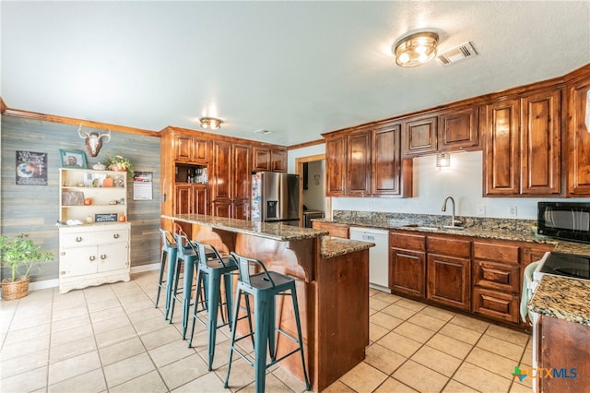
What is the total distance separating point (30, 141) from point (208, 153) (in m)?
2.32

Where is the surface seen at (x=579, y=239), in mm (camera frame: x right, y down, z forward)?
(2402, 362, 2281)

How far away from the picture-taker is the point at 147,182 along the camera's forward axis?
4.55 meters

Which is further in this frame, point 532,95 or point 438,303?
point 438,303

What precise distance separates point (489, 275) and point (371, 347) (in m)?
1.42

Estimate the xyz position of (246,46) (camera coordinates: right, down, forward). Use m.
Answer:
(-0.34, -1.06, 1.92)

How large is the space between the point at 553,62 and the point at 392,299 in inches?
109

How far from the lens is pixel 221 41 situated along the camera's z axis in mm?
1857

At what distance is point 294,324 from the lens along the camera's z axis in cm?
194

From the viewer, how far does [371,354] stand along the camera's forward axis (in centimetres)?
222

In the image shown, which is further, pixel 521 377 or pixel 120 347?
pixel 120 347

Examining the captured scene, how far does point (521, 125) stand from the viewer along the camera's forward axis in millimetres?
2664

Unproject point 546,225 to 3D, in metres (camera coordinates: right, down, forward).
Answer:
(2.37, 0.27, 2.54)

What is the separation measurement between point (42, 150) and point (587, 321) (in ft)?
17.5

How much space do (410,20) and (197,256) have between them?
95.1 inches

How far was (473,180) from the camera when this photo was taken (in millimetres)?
3266

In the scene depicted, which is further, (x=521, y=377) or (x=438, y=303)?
(x=438, y=303)

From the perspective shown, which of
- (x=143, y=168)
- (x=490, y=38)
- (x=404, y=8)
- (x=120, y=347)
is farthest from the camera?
(x=143, y=168)

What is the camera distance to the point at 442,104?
3.12 metres

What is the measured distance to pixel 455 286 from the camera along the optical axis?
2900 mm

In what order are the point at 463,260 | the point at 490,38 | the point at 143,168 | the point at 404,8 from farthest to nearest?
the point at 143,168, the point at 463,260, the point at 490,38, the point at 404,8

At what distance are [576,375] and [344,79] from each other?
233 cm

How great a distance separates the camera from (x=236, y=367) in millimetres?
2041
